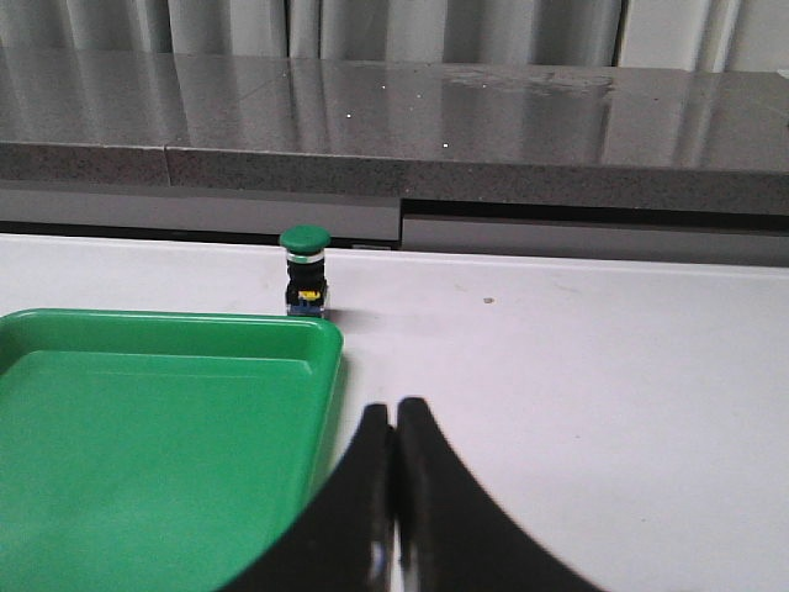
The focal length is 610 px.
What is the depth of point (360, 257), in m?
0.597
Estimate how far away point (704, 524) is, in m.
0.323
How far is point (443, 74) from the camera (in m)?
0.971
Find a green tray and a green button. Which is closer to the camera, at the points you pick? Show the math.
Green tray: at (163, 437), depth ≈ 37.1 cm
Green button: at (305, 239), depth ≈ 44.6 cm
Depths: 37.1 < 44.6
Closer: green tray
